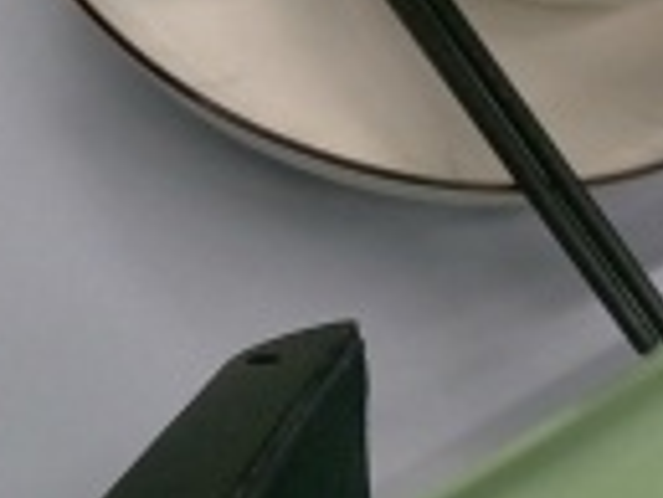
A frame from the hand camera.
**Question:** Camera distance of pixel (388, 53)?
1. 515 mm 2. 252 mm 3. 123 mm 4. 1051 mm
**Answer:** 2

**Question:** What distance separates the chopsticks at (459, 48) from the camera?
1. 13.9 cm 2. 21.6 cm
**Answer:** 2

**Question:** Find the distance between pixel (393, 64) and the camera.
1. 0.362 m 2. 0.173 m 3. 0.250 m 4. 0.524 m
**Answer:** 3

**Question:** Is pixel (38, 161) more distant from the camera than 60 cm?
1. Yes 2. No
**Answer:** 2

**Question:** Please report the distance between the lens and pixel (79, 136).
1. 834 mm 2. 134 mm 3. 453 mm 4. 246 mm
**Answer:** 4

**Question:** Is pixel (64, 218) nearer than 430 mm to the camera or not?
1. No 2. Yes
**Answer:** 2

